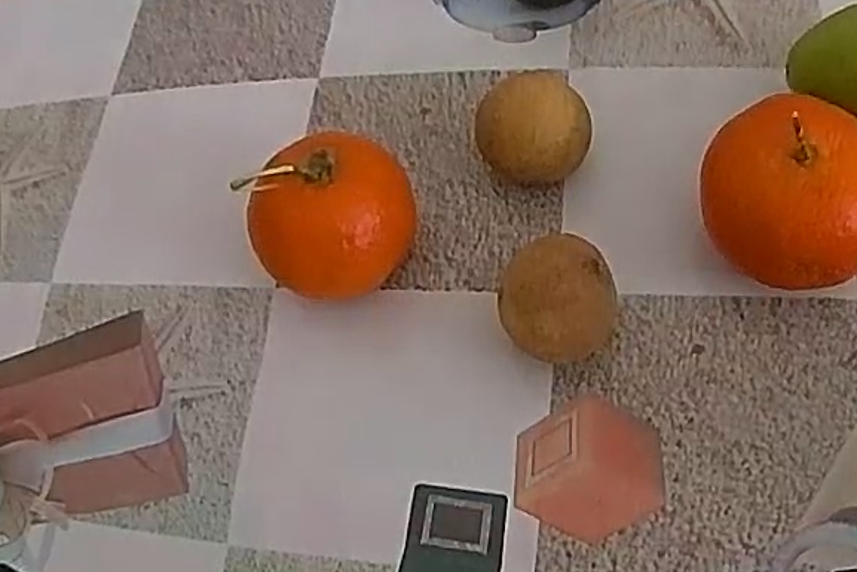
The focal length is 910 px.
**From the camera's view, does putting your hand on the right side of the small brown fruit at column 556, row 284 and pushing move the small brown fruit at column 556, row 284 toward the tangerine at column 795, row 177?**
no

**If a vertical line is drawn on the image halfway between the tangerine at column 795, row 177 and the small brown fruit at column 556, row 284, is the tangerine at column 795, row 177 to its left or right?**
right

